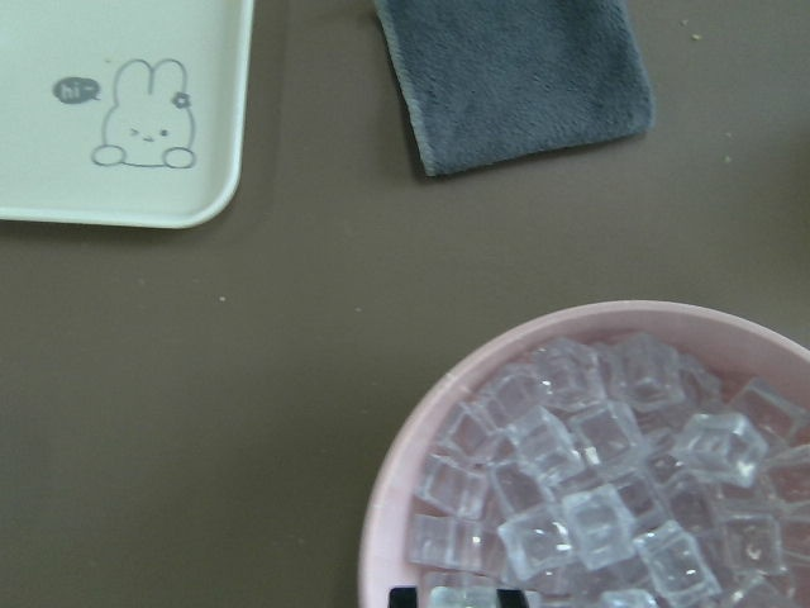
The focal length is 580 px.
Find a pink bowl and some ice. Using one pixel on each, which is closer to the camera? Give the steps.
Pink bowl: pixel (735, 347), depth ≈ 21.3 cm
Ice: pixel (598, 516), depth ≈ 23.7 cm
Compare the depths: 21.3 < 23.7
Closer: pink bowl
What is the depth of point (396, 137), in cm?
32.1
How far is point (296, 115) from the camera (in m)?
0.326
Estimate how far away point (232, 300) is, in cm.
31.9
